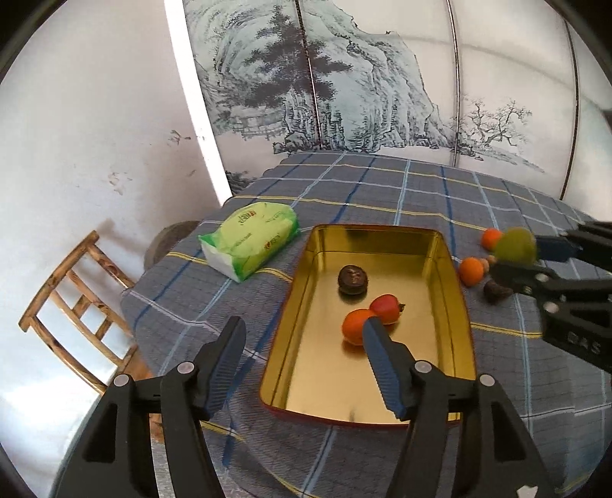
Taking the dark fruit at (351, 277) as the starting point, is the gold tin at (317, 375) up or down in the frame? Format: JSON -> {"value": "down"}
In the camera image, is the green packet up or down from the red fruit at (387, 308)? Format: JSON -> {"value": "up"}
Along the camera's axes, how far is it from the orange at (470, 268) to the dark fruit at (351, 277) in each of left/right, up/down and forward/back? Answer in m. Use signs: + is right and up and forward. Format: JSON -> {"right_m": -0.154, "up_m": -0.010, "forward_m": 0.028}
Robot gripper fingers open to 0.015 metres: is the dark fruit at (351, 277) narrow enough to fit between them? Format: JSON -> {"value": false}
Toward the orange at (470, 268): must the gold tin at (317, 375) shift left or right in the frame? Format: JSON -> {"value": "right"}
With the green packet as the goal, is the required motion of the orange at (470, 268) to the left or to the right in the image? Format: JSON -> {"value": "left"}
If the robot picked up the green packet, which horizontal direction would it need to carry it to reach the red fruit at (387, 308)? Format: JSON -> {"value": "right"}
